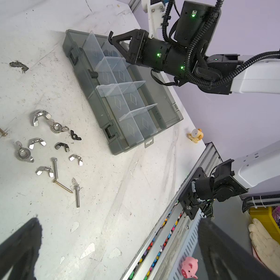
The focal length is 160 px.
Work out how far left or right the smoky-grey translucent plastic organizer box at (95, 101) is from the claw. -> Estimate: 0.055 m left.
Along the line the hand is pointing, how far ahead of the fingertips does the smoky-grey translucent plastic organizer box at (95, 101) lie? -> Roughly 0.300 m.
